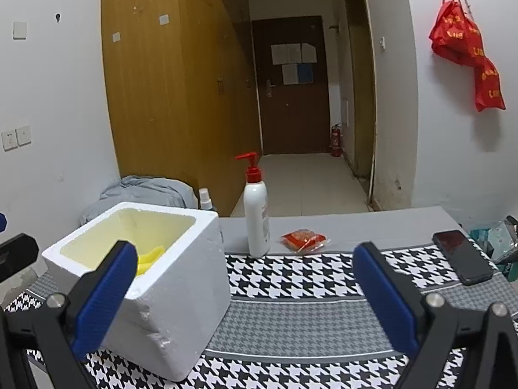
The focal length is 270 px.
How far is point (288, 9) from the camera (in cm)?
338.9
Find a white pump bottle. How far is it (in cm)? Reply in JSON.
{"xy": [257, 215], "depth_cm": 47.3}
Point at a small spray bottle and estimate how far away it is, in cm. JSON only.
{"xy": [205, 200], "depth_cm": 52.6}
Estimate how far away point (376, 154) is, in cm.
201.6
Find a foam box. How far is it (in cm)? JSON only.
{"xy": [152, 290], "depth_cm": 21.1}
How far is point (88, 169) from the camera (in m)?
1.42
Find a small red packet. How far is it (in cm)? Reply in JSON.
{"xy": [305, 240], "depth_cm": 49.6}
